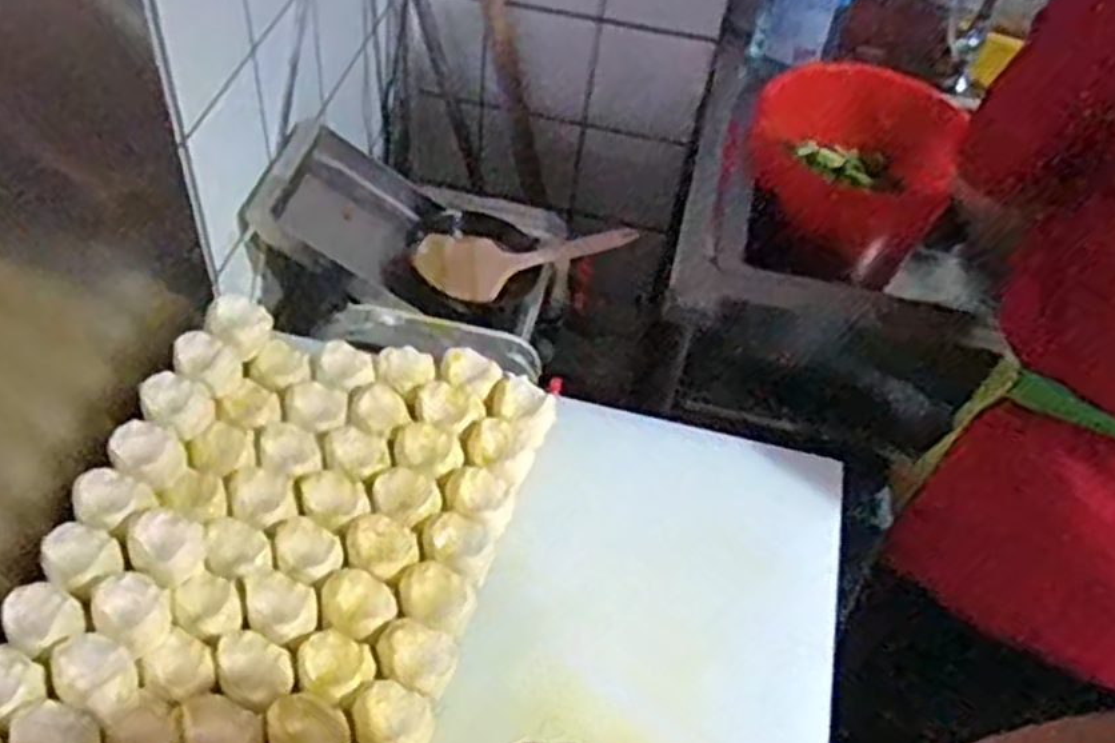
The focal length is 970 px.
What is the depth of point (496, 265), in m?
1.018
